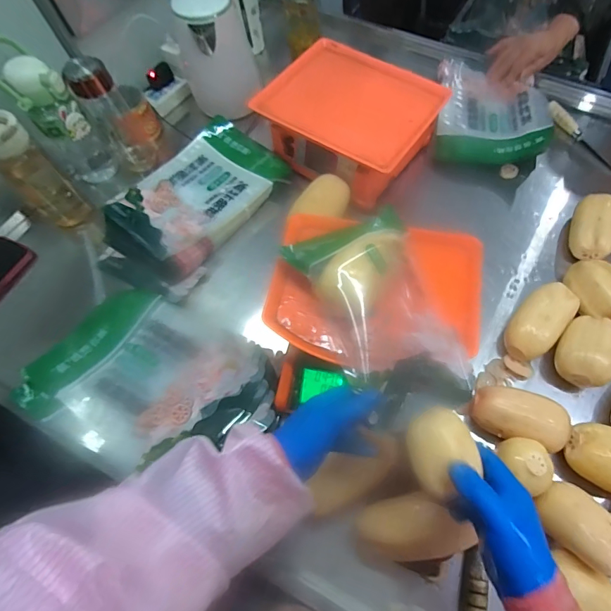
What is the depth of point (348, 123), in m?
0.72
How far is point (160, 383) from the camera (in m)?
0.57
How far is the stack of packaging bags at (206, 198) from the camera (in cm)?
76.6
